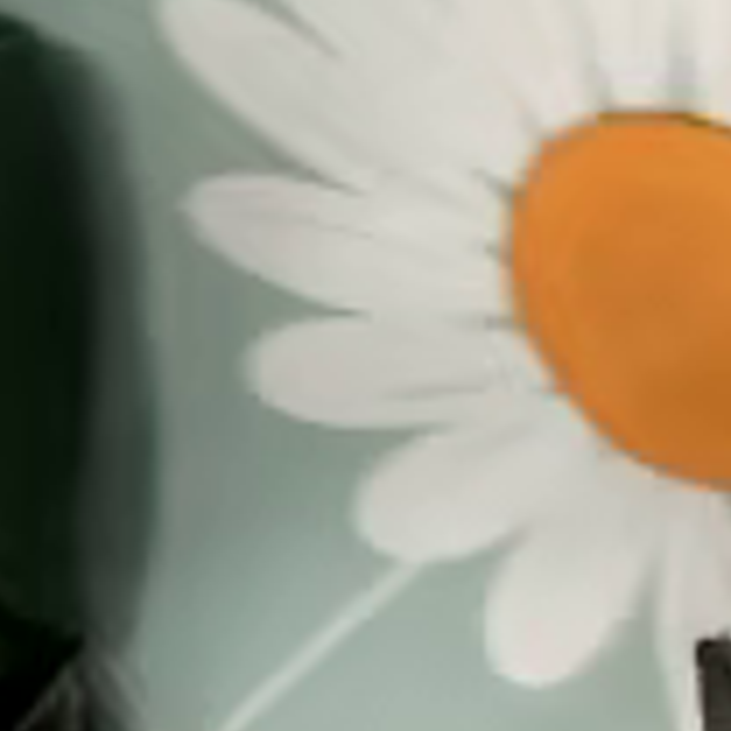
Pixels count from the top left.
> Which is farther out, the surface at column 305, row 326 or the surface at column 474, row 144?
The surface at column 305, row 326.
> The surface at column 615, row 397 closer than 100 millimeters to the lens? Reply YES or NO.
NO.
> Tell me how far it is between the surface at column 340, row 52 and the surface at column 474, row 144.
17 millimeters.
> Please tell me the depth of the surface at column 312, row 108 as seen from the camera.
174 millimeters.
